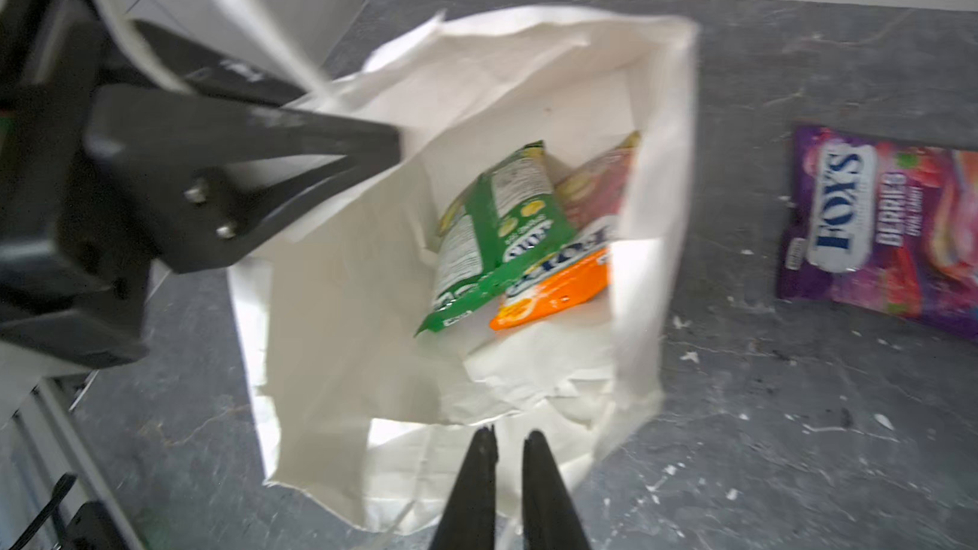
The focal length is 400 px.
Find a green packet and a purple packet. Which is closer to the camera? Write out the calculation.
Green packet: at (499, 225), depth ~ 28.9 cm
Purple packet: at (929, 237), depth ~ 25.5 cm
Compare the depths: 25.5 < 28.9
Closer to the camera: purple packet
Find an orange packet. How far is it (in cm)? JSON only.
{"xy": [556, 294], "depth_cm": 25.4}
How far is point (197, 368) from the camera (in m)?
0.439
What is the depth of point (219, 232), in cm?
13.2
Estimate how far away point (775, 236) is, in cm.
31.5
